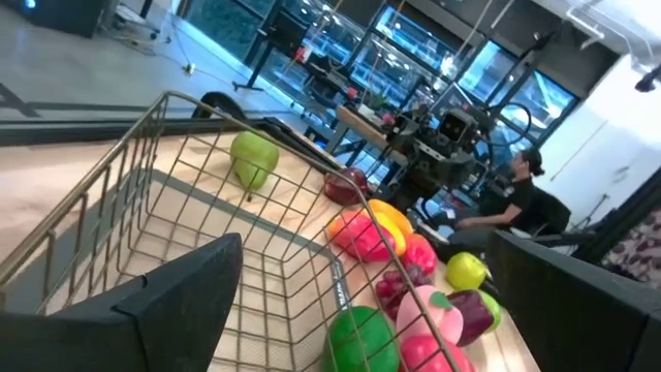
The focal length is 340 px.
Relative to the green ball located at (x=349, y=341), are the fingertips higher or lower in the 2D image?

higher

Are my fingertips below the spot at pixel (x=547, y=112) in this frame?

yes

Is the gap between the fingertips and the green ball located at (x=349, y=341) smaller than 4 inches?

no

